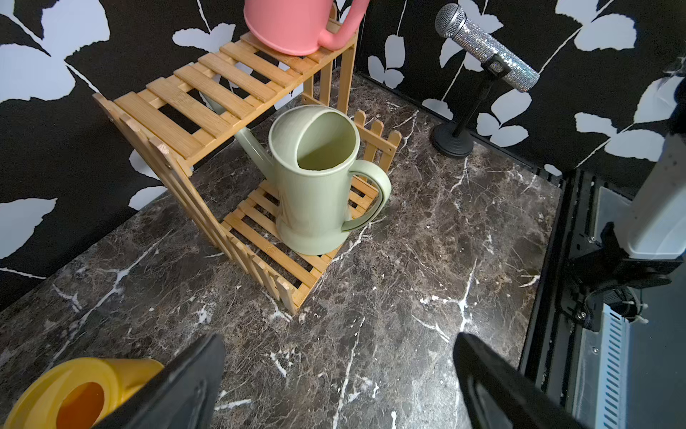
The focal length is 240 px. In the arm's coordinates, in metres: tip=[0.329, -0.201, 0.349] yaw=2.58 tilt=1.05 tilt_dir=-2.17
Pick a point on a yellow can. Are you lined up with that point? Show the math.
Yellow can: at (73, 394)
Spot straight below the gripper: (320, 367)
Offset right in the image ≈ -0.254 m
Offset up in the image ≈ -0.025 m
Image right, in the arm's axes = (cos(yaw), sin(yaw)) = (cos(2.58), sin(2.58)) = (-0.846, 0.533)
Image up, in the arm's axes = (-sin(yaw), cos(yaw)) = (-0.533, -0.846)
Move = offset right · image right + offset up · image up = -0.254 · (-0.846, 0.533) + (-0.025) · (-0.533, -0.846) = (0.228, -0.114) m
New position = tip + move = (0.329, -0.201) + (0.228, -0.114) = (0.557, -0.315) m
Distance to move = √(0.228² + (-0.114)²) = 0.255 m
Lined up (within 0.02 m)? 0.255 ≥ 0.02, so no
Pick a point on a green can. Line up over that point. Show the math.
Green can: at (316, 178)
Spot straight below the gripper: (320, 367)
Offset right in the image ≈ -0.016 m
Offset up in the image ≈ 0.168 m
Image right, in the arm's axes = (cos(yaw), sin(yaw)) = (cos(2.58), sin(2.58)) = (-0.846, 0.533)
Image up, in the arm's axes = (-sin(yaw), cos(yaw)) = (-0.533, -0.846)
Move = offset right · image right + offset up · image up = -0.016 · (-0.846, 0.533) + 0.168 · (-0.533, -0.846) = (-0.076, -0.151) m
New position = tip + move = (0.329, -0.201) + (-0.076, -0.151) = (0.253, -0.352) m
Distance to move = √((-0.076)² + (-0.151)²) = 0.169 m
Lined up to begin with (within 0.02 m)? 0.169 ≥ 0.02, so no
